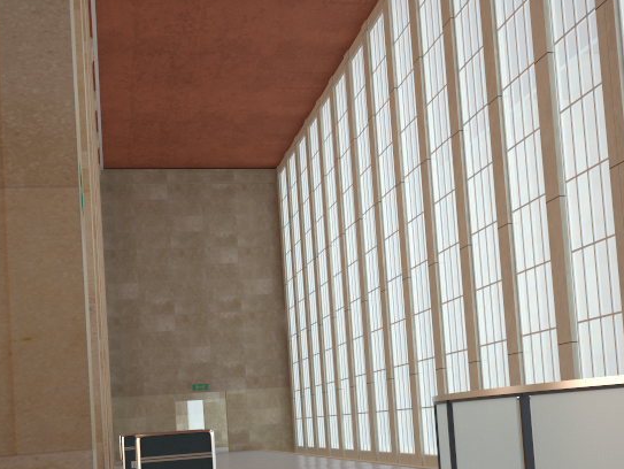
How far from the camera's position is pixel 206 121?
54335mm

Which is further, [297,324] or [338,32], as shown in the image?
[297,324]

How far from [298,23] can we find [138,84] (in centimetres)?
981

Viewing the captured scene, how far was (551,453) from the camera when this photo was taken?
10.5 meters

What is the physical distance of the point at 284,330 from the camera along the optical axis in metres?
63.0

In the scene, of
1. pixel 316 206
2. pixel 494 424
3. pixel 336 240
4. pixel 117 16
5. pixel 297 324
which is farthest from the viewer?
pixel 297 324

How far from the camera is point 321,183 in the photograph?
2047 inches

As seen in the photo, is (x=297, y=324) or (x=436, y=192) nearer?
(x=436, y=192)

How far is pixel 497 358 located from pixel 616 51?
1041cm

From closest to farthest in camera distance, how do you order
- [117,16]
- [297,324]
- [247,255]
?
[117,16] < [297,324] < [247,255]

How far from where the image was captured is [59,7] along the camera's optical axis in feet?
28.1

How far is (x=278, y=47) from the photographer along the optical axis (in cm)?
4445

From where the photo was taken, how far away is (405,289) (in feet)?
122

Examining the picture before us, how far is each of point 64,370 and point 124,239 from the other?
181ft

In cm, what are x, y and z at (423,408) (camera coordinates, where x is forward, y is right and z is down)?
(3563, 394, 617)

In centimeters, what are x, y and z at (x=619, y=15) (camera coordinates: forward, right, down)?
(2130, 643, -457)

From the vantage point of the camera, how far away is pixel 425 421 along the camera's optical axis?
3539 cm

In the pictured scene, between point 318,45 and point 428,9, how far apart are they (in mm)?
10708

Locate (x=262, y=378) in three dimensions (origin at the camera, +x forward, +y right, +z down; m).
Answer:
(62.21, -3.03, 8.81)

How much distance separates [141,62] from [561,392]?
37.6m

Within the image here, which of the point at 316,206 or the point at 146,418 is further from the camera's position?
the point at 146,418

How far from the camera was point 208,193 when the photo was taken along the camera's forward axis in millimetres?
63835

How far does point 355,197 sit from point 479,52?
15456mm
